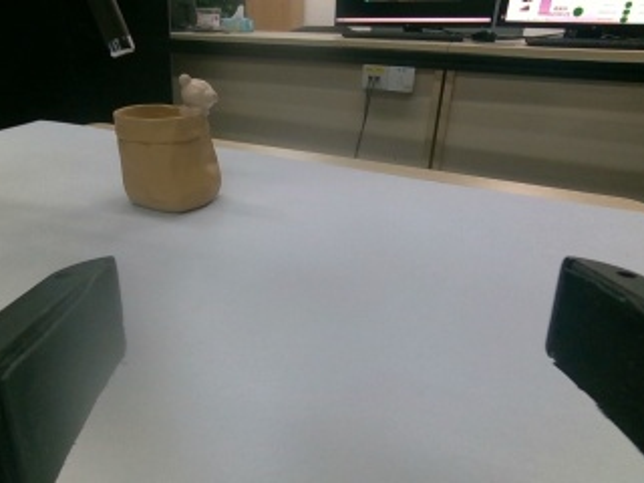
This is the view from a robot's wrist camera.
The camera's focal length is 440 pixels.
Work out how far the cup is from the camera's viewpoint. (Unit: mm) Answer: 345
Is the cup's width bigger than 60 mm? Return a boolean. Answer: true
